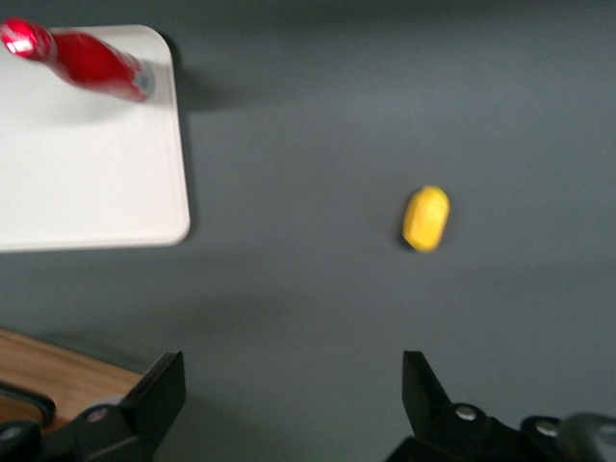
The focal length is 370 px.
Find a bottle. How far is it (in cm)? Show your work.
Pixel: (80, 58)
Endpoints: (65, 80), (88, 34)
Span in the image = sqrt((88 - 65)^2 + (80 - 34)^2) = 51 px
True span: about 4.6 cm
Distance from the camera = focal length * true span / span in the image = 370 * 4.6 / 51 = 33.4 cm
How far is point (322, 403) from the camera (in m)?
0.556
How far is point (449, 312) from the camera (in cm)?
53.0
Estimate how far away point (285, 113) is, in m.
0.461
